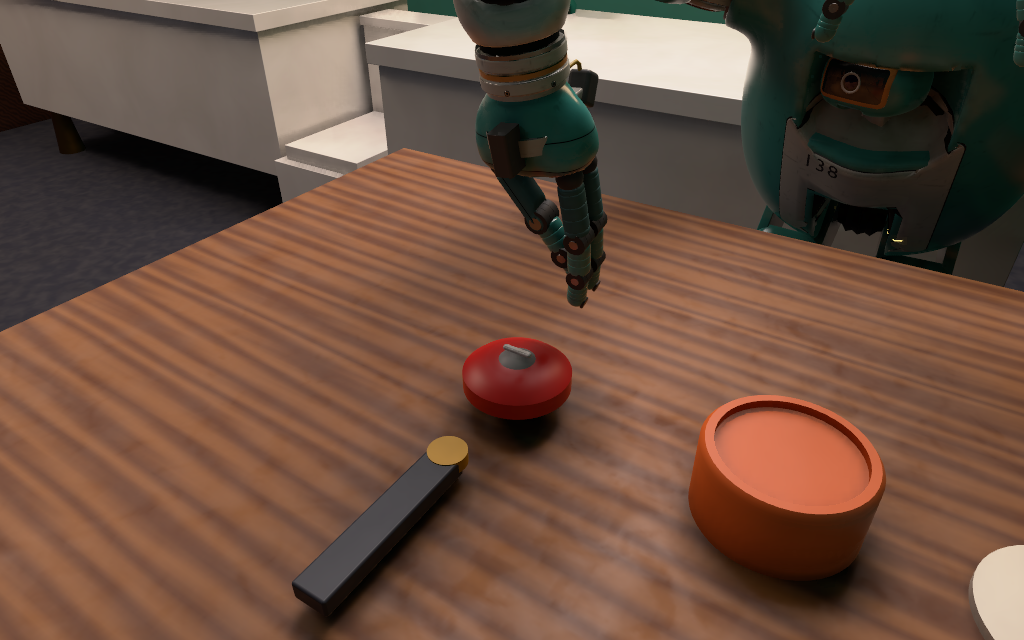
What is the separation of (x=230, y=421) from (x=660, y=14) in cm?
294.5

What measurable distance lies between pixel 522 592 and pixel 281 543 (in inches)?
6.15

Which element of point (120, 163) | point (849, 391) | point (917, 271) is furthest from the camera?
point (120, 163)

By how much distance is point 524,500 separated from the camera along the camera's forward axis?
469 mm

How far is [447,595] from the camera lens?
0.408 meters

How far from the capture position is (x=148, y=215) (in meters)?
2.670

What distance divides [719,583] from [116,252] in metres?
2.532

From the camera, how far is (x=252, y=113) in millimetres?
2327

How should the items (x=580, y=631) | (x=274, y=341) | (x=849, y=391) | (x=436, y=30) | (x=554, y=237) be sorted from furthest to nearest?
(x=436, y=30)
(x=274, y=341)
(x=849, y=391)
(x=554, y=237)
(x=580, y=631)

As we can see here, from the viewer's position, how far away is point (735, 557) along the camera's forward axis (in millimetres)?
425

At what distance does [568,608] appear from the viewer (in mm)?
401

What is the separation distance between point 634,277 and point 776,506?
1.179 feet

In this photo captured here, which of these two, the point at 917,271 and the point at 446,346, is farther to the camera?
the point at 917,271

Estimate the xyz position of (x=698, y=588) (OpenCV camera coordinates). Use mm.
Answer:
(110, 159, 411)

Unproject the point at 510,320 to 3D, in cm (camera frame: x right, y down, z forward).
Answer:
(-0.1, 0.0, 65.2)

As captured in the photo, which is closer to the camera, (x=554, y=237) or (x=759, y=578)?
(x=759, y=578)

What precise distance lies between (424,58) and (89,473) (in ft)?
4.573

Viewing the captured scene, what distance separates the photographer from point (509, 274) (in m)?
0.725

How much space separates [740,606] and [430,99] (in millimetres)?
1560

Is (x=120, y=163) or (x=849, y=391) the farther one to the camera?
(x=120, y=163)

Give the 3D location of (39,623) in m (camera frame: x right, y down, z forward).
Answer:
(-0.268, 0.172, 0.394)

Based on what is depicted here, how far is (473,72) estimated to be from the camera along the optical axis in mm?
1615

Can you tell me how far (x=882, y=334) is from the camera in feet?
2.069
